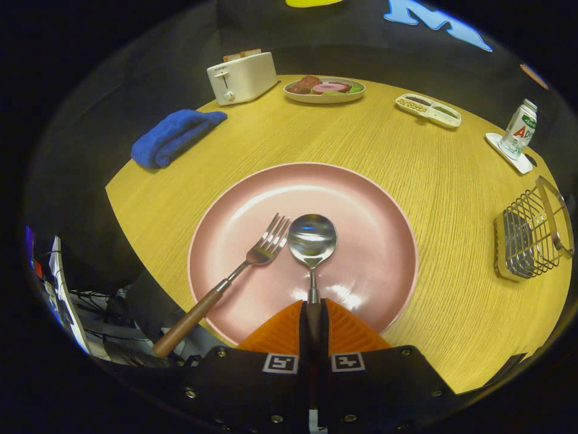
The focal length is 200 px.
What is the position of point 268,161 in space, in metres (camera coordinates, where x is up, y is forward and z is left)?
(0.082, 0.248, 0.028)

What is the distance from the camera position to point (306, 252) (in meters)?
0.16

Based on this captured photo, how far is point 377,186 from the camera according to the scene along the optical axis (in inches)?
6.29

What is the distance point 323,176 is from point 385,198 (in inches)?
2.61

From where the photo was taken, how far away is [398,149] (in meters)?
0.23

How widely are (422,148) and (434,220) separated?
14.8 centimetres

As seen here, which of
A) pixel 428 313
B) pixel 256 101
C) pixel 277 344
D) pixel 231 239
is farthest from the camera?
pixel 256 101

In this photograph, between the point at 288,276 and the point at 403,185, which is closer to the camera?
the point at 288,276

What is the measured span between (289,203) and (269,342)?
0.14 m

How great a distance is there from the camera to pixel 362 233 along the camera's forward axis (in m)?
0.16

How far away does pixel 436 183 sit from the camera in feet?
0.61

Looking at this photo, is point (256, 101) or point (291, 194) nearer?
point (291, 194)

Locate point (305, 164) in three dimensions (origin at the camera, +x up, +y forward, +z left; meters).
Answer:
(0.060, 0.188, -0.015)

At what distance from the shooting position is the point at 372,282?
139mm

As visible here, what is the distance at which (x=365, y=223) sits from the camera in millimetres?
166

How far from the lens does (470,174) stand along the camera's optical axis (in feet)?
0.60

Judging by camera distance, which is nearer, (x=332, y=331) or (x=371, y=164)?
(x=332, y=331)

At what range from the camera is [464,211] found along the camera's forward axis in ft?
0.51

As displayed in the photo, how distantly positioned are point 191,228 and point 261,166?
12.3 cm

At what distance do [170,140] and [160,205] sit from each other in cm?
13.6

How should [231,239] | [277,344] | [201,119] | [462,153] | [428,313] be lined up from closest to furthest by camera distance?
[277,344]
[428,313]
[231,239]
[462,153]
[201,119]

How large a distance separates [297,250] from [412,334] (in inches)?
5.12

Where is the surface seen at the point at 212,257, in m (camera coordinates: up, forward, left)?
(-0.043, 0.175, 0.073)
